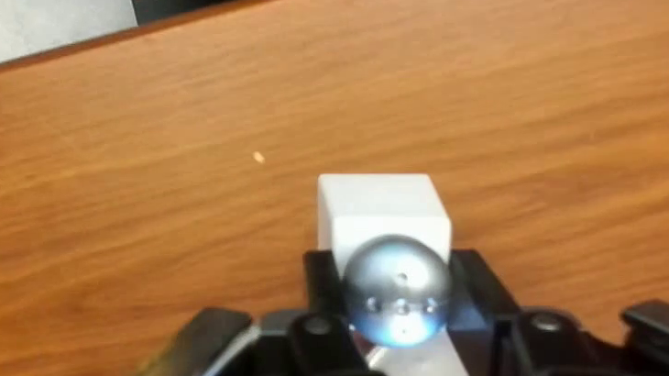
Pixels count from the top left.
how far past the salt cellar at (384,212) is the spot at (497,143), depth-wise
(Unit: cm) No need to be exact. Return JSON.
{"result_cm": 18}
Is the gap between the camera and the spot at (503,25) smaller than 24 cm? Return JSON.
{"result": false}
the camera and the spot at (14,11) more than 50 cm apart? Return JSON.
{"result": true}
